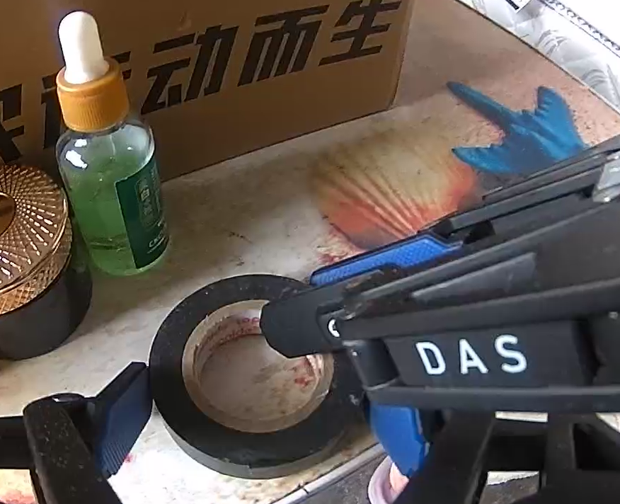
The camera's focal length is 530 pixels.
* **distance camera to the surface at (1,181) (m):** 0.16
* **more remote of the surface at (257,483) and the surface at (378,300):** surface at (257,483)
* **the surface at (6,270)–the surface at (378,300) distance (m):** 0.11
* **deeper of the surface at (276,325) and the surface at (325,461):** surface at (325,461)
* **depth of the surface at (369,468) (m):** 0.16
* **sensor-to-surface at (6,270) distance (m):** 0.14
